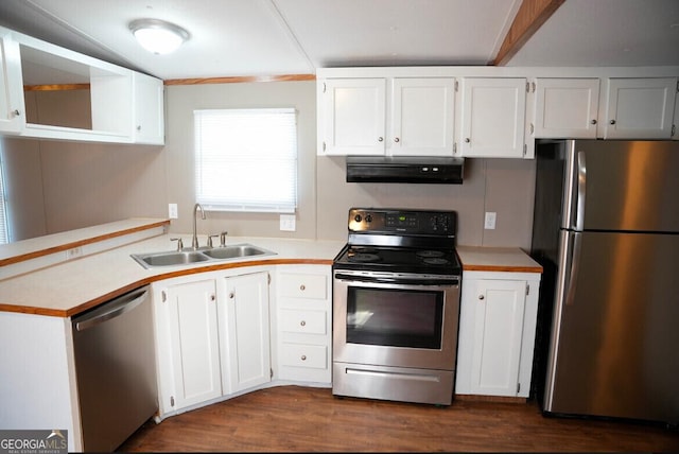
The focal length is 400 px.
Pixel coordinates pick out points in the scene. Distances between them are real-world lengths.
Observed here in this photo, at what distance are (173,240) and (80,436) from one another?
1.54 m

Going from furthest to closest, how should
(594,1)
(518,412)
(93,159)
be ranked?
(93,159) → (518,412) → (594,1)

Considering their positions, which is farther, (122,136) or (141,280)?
(122,136)

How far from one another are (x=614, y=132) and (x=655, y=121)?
0.23 metres

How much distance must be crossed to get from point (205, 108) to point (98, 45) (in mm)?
786

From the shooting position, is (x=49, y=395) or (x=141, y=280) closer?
(x=49, y=395)

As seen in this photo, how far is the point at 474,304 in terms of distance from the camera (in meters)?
2.47

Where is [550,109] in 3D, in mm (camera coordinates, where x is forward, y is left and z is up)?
(2500, -1308, 728)

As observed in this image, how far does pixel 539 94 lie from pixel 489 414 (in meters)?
1.99

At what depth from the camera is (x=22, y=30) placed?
243 centimetres

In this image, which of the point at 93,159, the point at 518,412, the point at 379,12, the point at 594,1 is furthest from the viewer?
the point at 93,159

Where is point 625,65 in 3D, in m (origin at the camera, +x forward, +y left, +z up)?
(2.38, -1.69, 0.96)

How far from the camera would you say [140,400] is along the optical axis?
7.03 feet

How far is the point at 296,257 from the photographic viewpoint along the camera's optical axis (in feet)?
8.50

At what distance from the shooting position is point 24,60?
2594 millimetres

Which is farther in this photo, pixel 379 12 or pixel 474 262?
pixel 474 262

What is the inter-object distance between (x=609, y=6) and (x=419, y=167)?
122cm

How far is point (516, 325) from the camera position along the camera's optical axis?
8.08 feet

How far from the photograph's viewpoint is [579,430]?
92.0 inches

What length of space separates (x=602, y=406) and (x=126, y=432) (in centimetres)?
265

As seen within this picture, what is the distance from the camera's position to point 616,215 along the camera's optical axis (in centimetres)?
219

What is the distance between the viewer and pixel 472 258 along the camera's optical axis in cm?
261

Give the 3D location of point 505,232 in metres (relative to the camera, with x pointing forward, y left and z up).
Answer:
(2.93, -1.21, -0.04)
